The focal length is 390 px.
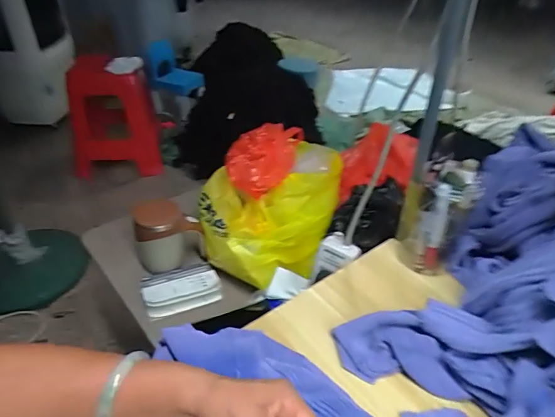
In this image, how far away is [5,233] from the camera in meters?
1.337

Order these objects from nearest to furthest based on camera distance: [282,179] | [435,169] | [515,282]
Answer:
[515,282] < [435,169] < [282,179]

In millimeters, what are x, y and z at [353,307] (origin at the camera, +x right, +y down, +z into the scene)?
(105, 138, 544)

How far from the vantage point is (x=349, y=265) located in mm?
592

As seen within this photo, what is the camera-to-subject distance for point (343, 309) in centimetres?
53.7

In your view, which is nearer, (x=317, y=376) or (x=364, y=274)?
(x=317, y=376)

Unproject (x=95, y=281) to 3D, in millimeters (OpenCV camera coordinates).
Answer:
(-638, 257, 1373)

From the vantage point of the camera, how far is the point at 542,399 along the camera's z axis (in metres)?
0.360

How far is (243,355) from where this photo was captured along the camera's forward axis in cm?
41.5

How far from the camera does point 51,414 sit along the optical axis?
312 mm

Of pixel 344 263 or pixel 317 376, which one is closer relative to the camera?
pixel 317 376

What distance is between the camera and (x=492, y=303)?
43.2 centimetres

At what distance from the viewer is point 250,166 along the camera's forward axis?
0.732 m

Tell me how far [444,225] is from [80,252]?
1.241 m

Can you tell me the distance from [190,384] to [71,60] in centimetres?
235.2

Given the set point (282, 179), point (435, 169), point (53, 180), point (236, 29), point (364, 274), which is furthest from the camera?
point (236, 29)

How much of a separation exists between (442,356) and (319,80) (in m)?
2.012

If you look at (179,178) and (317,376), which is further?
(179,178)

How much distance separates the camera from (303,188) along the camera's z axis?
2.513 ft

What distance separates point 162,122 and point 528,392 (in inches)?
82.46

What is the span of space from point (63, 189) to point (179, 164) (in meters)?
0.559

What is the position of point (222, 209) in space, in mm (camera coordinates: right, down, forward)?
(-108, 2, 769)

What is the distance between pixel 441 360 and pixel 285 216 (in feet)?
1.249
